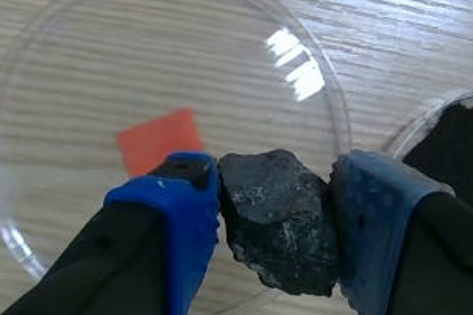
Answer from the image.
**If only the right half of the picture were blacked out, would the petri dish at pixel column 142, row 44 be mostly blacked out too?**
no

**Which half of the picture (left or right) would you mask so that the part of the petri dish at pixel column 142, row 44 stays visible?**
right

